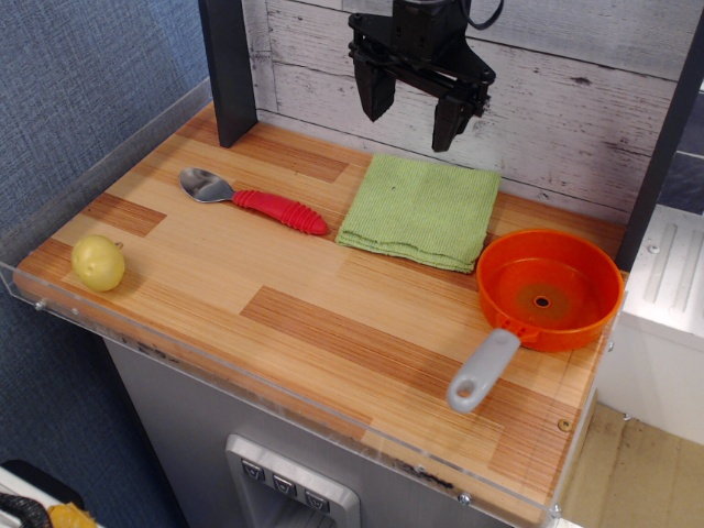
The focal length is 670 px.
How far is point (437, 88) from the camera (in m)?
0.415
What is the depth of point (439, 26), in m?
0.383
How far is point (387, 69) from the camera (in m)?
0.431
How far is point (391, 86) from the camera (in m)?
0.461
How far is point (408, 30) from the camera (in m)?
0.387
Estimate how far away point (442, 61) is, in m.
0.398
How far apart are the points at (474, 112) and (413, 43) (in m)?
0.056
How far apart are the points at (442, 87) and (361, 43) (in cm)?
6.5
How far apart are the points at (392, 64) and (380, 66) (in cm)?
1.1
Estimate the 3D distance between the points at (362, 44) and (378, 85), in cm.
2.8
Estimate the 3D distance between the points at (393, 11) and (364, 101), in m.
0.079
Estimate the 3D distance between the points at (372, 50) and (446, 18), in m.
0.059
